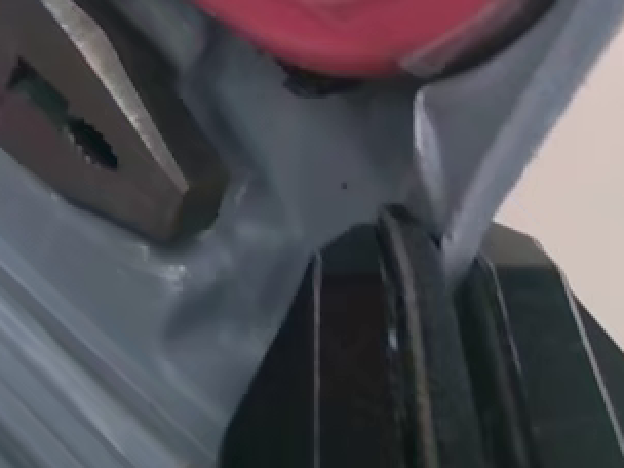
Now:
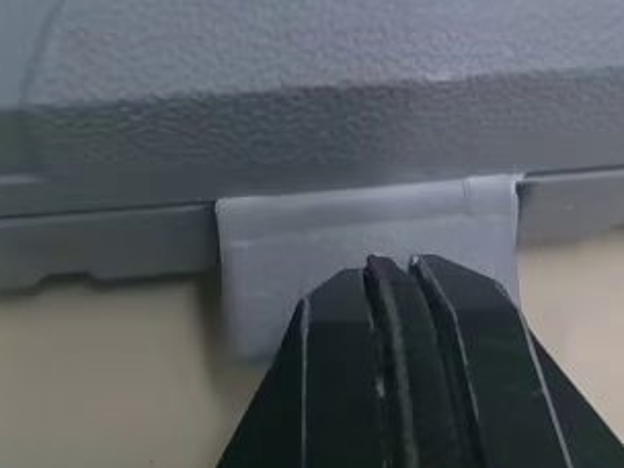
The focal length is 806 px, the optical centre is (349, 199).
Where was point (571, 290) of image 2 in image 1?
out of view
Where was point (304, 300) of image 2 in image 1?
on the gripper
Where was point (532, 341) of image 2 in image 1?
on the gripper
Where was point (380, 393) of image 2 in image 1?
on the gripper
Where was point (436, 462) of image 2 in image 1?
on the gripper
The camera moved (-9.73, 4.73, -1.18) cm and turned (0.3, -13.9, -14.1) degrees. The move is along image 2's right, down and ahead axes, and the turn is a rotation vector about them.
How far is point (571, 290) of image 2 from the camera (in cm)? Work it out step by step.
Same point in image 1: out of view, so can't triangulate
Estimated depth ≈ 12.2 cm
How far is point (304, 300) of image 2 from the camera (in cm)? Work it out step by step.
Same point in image 1: it moves with the camera, so can't triangulate
Estimated depth ≈ 8.3 cm
